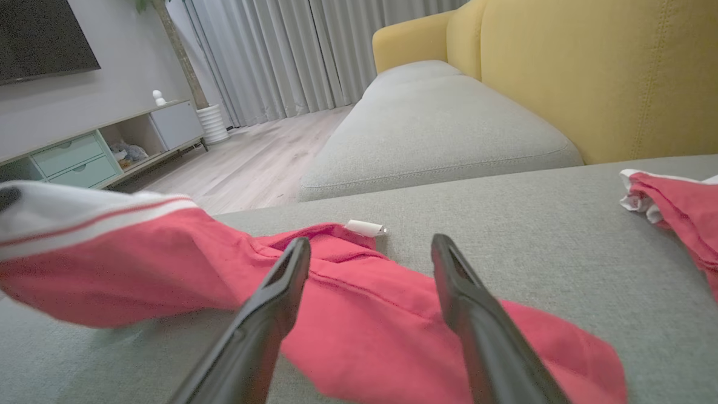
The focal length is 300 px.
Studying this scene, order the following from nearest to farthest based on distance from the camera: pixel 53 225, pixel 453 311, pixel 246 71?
1. pixel 453 311
2. pixel 53 225
3. pixel 246 71

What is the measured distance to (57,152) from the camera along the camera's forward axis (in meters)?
1.819

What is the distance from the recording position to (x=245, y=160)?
2.337 m

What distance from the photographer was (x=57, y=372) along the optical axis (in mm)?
232

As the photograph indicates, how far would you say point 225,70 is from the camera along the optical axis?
12.033 feet

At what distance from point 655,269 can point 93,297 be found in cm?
40.0

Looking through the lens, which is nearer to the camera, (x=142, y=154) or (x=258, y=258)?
(x=258, y=258)

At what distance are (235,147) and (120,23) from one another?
1.378 meters

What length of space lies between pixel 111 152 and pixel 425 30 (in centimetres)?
251.0

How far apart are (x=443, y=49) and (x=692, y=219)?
8.677ft

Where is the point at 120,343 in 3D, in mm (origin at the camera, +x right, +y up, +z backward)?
(-202, -120, -244)

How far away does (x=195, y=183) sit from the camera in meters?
2.101

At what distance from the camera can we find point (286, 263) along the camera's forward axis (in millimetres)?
97

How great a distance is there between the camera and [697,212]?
0.589 ft

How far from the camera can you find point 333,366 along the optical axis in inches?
6.21

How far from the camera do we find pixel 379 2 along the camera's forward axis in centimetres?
316.4

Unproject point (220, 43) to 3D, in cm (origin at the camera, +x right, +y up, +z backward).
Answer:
(-157.1, 180.4, -353.4)

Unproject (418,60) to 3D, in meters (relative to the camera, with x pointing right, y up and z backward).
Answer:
(0.499, 1.176, -2.554)

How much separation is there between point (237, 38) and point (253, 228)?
383.2 centimetres

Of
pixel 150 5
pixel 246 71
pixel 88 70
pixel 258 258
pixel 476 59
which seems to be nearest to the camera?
pixel 258 258

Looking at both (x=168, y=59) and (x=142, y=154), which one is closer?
(x=142, y=154)

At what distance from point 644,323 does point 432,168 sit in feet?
1.382

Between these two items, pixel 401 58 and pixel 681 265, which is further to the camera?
pixel 401 58
